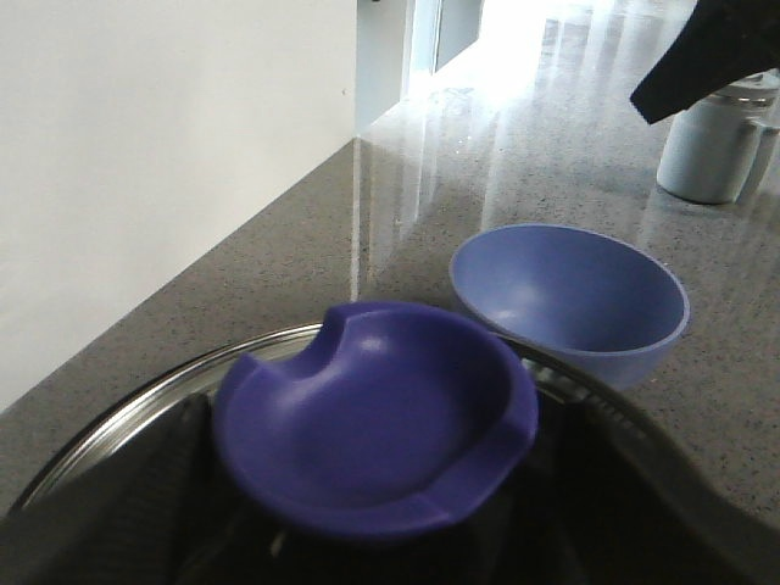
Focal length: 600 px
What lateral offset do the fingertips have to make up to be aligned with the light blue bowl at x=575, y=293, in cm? right by 14.4 centimetres
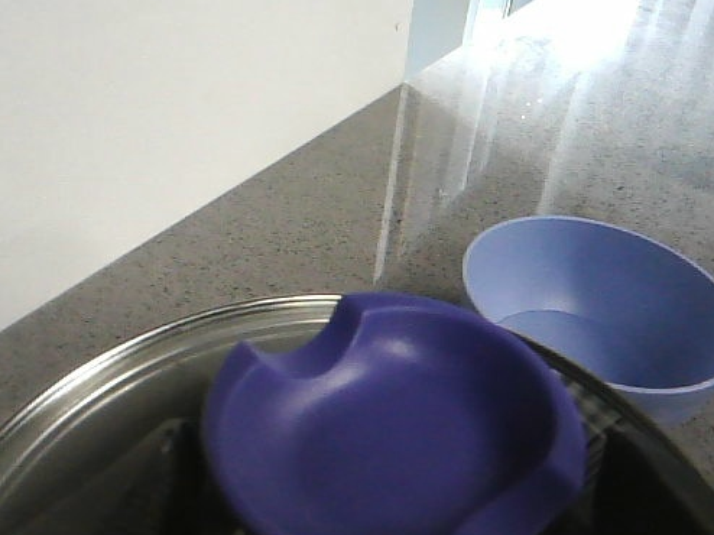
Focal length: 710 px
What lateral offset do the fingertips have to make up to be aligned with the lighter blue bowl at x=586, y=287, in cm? right by 11.8 centimetres
